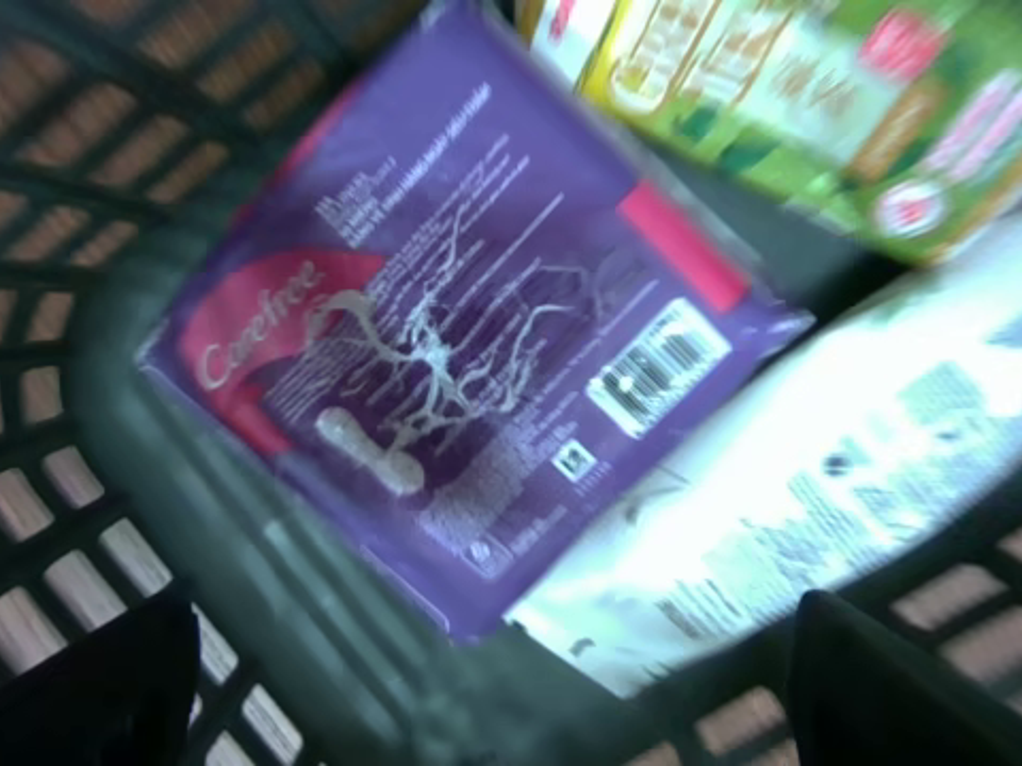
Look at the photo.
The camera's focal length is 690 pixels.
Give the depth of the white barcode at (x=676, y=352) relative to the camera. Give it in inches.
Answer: approximately 7.0 in
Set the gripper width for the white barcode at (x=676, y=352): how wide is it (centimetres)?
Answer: approximately 2.0 cm
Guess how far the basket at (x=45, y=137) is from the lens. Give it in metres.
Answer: approximately 0.155 m
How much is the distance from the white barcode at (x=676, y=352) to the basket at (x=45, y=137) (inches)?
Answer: approximately 6.2 in
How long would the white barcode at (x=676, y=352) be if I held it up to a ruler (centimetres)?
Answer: approximately 3.4 cm
